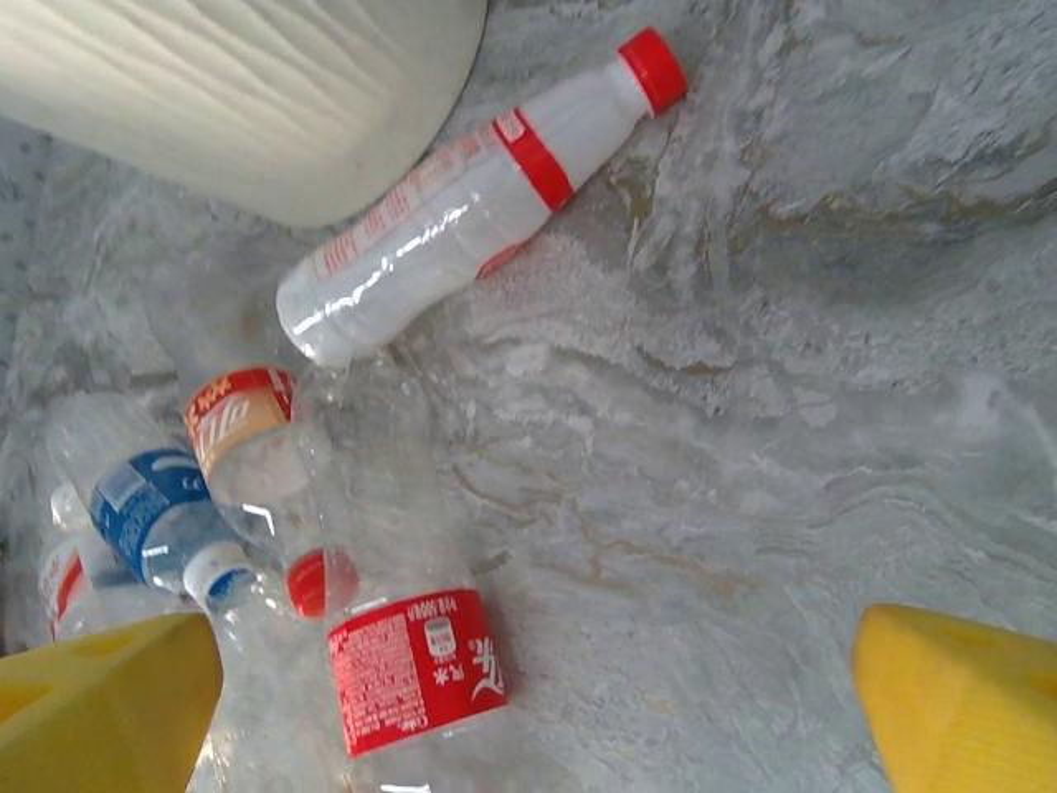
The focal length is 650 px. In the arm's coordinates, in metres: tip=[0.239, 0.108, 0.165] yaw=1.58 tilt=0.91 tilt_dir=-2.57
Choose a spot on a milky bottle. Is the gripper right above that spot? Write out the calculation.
Milky bottle: at (471, 207)
Spot straight below the gripper: (793, 607)
Error right in the image ≈ -0.095 m
Error up in the image ≈ 0.159 m
Image right, in the arm's axes = (cos(yaw), sin(yaw)) = (cos(1.58), sin(1.58)) = (-0.009, 1.000)
Image up, in the arm's axes = (-sin(yaw), cos(yaw)) = (-1.000, -0.009)
Move = error right × image right + error up × image up = -0.095 × (-0.009, 1.000) + 0.159 × (-1.000, -0.009) = (-0.158, -0.096) m
New position = tip + move = (0.239, 0.108) + (-0.158, -0.096) = (0.081, 0.012) m
Distance to move = √((-0.158)² + (-0.096)²) = 0.185 m
Lined up (within 0.02 m)? 0.185 ≥ 0.02, so no
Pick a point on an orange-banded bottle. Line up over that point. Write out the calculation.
Orange-banded bottle: at (248, 422)
Spot straight below the gripper: (793, 607)
Error right in the image ≈ -0.227 m
Error up in the image ≈ 0.087 m
Image right, in the arm's axes = (cos(yaw), sin(yaw)) = (cos(1.58), sin(1.58)) = (-0.009, 1.000)
Image up, in the arm's axes = (-sin(yaw), cos(yaw)) = (-1.000, -0.009)
Move = error right × image right + error up × image up = -0.227 × (-0.009, 1.000) + 0.087 × (-1.000, -0.009) = (-0.085, -0.228) m
New position = tip + move = (0.239, 0.108) + (-0.085, -0.228) = (0.154, -0.120) m
Distance to move = √((-0.085)² + (-0.228)²) = 0.243 m
Already lined up (within 0.02 m)? 0.243 ≥ 0.02, so no
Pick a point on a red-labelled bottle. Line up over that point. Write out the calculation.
Red-labelled bottle: at (413, 661)
Spot straight below the gripper: (793, 607)
Error right in the image ≈ -0.118 m
Error up in the image ≈ -0.017 m
Image right, in the arm's axes = (cos(yaw), sin(yaw)) = (cos(1.58), sin(1.58)) = (-0.009, 1.000)
Image up, in the arm's axes = (-sin(yaw), cos(yaw)) = (-1.000, -0.009)
Move = error right × image right + error up × image up = -0.118 × (-0.009, 1.000) + (-0.017) × (-1.000, -0.009) = (0.018, -0.118) m
New position = tip + move = (0.239, 0.108) + (0.018, -0.118) = (0.257, -0.010) m
Distance to move = √(0.018² + (-0.118)²) = 0.119 m
Already lined up (within 0.02 m)? 0.119 ≥ 0.02, so no
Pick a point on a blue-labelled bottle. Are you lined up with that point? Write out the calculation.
Blue-labelled bottle: at (157, 514)
Spot straight below the gripper: (793, 607)
Error right in the image ≈ -0.301 m
Error up in the image ≈ 0.048 m
Image right, in the arm's axes = (cos(yaw), sin(yaw)) = (cos(1.58), sin(1.58)) = (-0.009, 1.000)
Image up, in the arm's axes = (-sin(yaw), cos(yaw)) = (-1.000, -0.009)
Move = error right × image right + error up × image up = -0.301 × (-0.009, 1.000) + 0.048 × (-1.000, -0.009) = (-0.045, -0.301) m
New position = tip + move = (0.239, 0.108) + (-0.045, -0.301) = (0.194, -0.193) m
Distance to move = √((-0.045)² + (-0.301)²) = 0.304 m
Lined up (within 0.02 m)? 0.304 ≥ 0.02, so no
